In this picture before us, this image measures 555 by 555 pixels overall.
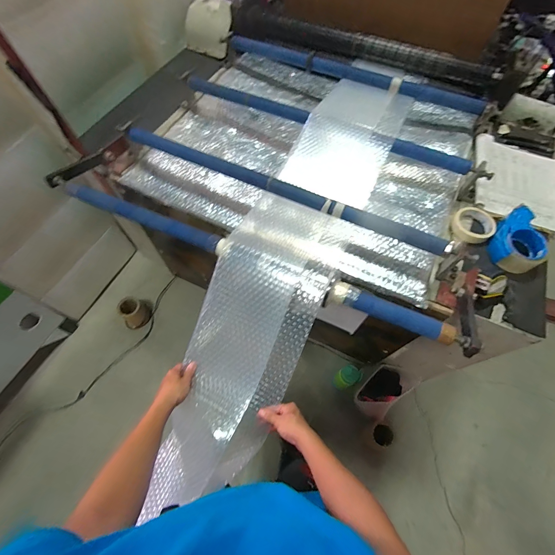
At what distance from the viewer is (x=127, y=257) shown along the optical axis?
1500 mm

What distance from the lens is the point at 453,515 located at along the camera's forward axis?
3.526 ft

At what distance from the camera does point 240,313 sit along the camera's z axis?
0.607 meters

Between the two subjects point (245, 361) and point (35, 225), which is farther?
point (35, 225)

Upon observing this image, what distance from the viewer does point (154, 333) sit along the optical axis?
4.527 ft

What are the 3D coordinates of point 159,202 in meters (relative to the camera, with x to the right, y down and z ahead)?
(-0.321, -0.204, 0.803)

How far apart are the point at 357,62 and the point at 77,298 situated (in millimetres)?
1466

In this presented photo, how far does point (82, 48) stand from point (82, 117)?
0.228 m

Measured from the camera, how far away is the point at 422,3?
3.276 feet

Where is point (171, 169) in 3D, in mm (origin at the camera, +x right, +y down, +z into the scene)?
(-297, -303, 824)

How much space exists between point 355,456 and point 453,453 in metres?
0.381

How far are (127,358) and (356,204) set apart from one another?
47.81 inches

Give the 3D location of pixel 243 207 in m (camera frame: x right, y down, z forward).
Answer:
(-0.090, -0.185, 0.776)

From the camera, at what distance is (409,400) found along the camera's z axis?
4.021ft

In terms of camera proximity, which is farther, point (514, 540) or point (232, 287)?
point (514, 540)

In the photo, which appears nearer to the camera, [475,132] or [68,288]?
[475,132]

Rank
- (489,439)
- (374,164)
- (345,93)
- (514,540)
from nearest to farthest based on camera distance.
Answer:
(374,164) → (345,93) → (514,540) → (489,439)

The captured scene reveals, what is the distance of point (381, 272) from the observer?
67.6 cm

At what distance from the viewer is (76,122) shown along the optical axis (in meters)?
1.076

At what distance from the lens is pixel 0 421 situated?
116.3 cm

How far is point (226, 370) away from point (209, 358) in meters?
0.046

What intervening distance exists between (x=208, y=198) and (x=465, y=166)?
0.642 meters

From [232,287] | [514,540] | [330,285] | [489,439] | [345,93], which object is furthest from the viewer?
[489,439]
